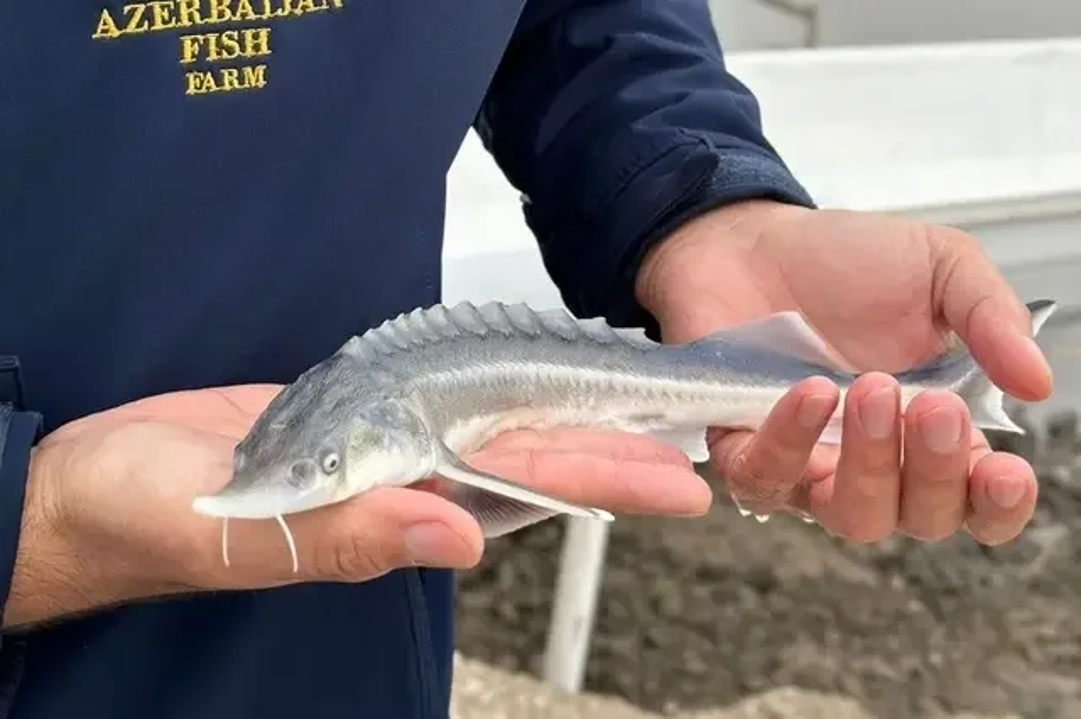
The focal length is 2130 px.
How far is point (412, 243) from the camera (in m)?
0.622
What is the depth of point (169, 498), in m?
0.511
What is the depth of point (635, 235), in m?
0.697
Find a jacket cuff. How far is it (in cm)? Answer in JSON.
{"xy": [657, 218], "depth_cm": 69.4}
